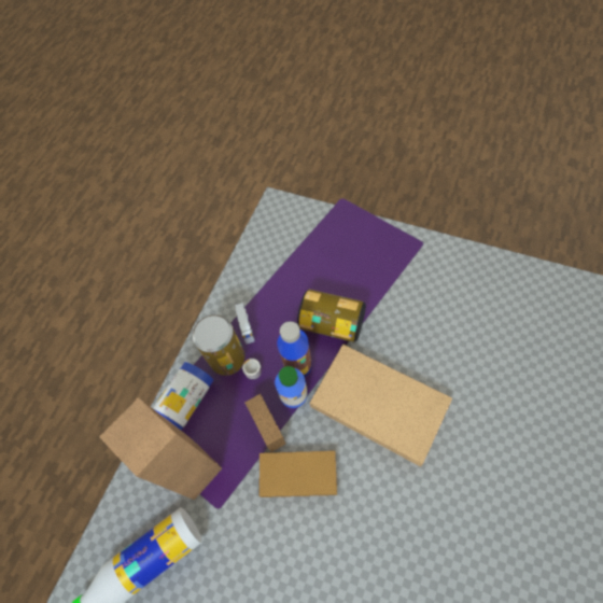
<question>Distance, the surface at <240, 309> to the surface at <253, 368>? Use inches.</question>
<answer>4.4</answer>
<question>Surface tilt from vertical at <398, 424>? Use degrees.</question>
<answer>90</answer>
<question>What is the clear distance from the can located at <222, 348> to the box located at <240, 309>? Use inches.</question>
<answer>0.4</answer>
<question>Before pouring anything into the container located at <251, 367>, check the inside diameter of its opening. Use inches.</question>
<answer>1.0</answer>
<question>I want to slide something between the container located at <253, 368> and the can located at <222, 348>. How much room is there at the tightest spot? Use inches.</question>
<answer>0.3</answer>
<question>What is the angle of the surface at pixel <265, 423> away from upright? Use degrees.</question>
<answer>90</answer>
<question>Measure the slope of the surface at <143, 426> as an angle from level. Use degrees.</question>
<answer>0</answer>
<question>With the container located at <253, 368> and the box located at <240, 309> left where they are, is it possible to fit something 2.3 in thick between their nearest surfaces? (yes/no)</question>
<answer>No</answer>
